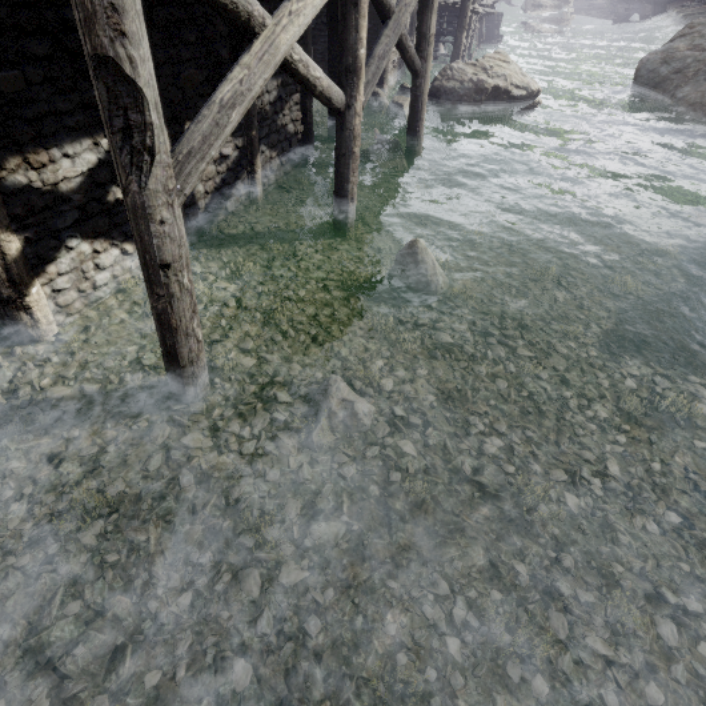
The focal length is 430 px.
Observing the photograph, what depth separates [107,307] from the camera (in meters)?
5.80

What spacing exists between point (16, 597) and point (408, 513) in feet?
11.1

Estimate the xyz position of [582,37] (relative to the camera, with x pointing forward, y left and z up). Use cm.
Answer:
(3276, -1758, 2431)

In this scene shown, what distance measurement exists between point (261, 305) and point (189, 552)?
357 cm

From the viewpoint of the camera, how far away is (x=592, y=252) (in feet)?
28.7

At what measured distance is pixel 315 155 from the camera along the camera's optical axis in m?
10.8

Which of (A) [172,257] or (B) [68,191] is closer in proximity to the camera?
(A) [172,257]

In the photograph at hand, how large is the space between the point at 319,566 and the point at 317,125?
12.1m

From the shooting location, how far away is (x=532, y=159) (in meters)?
12.6

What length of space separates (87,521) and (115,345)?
2362 mm

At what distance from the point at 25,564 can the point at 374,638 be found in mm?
2935

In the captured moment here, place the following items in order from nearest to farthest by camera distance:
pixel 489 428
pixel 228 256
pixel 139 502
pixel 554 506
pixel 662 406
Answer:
pixel 139 502 < pixel 554 506 < pixel 489 428 < pixel 662 406 < pixel 228 256

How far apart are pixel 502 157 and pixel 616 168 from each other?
3397mm

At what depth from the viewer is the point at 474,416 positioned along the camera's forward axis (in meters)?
5.30

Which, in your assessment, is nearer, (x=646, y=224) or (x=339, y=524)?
(x=339, y=524)

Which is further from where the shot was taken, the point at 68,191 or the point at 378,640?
the point at 68,191

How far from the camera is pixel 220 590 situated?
3.59 m

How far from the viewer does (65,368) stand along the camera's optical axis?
490cm

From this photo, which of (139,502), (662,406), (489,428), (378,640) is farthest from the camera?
(662,406)

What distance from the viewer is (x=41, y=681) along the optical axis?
9.85 feet

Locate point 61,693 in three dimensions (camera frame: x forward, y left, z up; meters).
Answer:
(2.97, 2.03, -2.36)

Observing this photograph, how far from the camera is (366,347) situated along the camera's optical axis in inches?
236

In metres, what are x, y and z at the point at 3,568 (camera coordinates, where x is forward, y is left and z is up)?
(3.43, 2.89, -1.77)
